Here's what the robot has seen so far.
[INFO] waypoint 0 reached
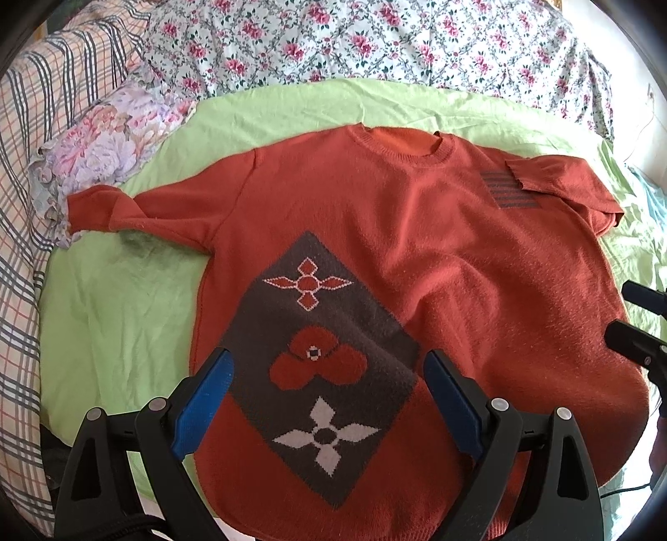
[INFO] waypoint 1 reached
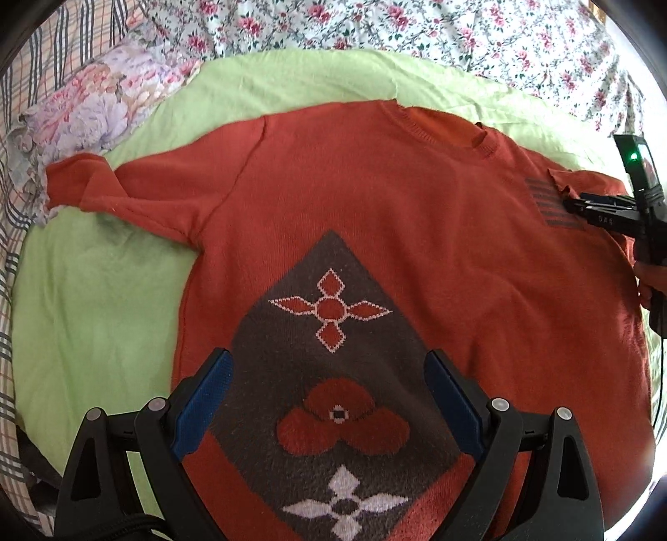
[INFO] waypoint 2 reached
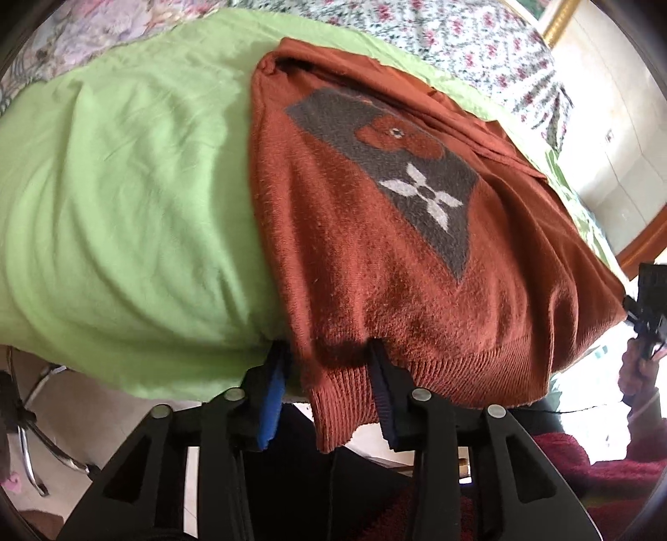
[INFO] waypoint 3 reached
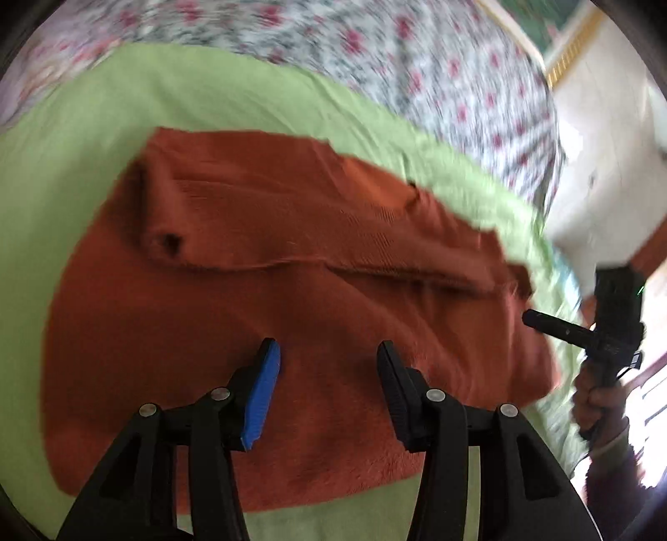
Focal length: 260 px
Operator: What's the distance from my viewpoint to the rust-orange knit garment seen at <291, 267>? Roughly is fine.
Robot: around 148 mm
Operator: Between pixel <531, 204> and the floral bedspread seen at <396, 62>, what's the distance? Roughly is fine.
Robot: around 664 mm
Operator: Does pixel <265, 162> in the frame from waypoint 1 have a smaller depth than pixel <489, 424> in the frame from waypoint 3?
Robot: nope
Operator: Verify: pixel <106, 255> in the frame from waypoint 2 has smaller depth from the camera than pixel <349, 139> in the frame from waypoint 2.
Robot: yep
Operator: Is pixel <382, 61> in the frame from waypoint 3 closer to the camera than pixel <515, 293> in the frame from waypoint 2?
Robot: nope
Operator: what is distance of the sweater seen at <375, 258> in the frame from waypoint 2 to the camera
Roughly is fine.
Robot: around 114 mm
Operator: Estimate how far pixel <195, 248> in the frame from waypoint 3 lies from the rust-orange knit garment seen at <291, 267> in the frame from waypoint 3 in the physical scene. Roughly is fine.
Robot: around 57 mm
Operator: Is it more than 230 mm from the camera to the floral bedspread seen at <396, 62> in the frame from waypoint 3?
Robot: yep
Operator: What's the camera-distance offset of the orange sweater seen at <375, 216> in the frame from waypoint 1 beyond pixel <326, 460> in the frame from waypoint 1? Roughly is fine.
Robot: around 82 mm
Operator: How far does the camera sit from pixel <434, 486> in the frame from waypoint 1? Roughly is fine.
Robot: around 111 mm
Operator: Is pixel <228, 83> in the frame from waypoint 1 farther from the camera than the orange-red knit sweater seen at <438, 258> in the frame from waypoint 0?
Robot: yep
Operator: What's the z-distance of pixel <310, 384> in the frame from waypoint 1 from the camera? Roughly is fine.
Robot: around 142 mm
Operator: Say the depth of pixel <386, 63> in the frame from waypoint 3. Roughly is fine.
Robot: around 328 mm
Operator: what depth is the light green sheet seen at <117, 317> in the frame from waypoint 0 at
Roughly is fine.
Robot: around 228 mm
